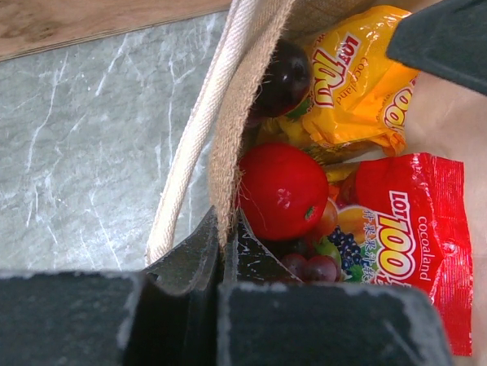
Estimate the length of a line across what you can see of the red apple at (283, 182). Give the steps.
Physical size: about 7.3 cm
Opposite edges: (283, 143), (283, 240)
Size in pixels = 240 - 143 = 97 px
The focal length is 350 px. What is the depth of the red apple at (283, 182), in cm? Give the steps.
Distance = focal length * physical size / size in pixels = 350 * 7.3 / 97 = 26.3 cm
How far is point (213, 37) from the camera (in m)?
0.39
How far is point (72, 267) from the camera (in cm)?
34.8
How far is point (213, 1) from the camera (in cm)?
39.2
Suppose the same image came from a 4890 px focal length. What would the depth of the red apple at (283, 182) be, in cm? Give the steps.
Distance = focal length * physical size / size in pixels = 4890 * 7.3 / 97 = 368.0 cm
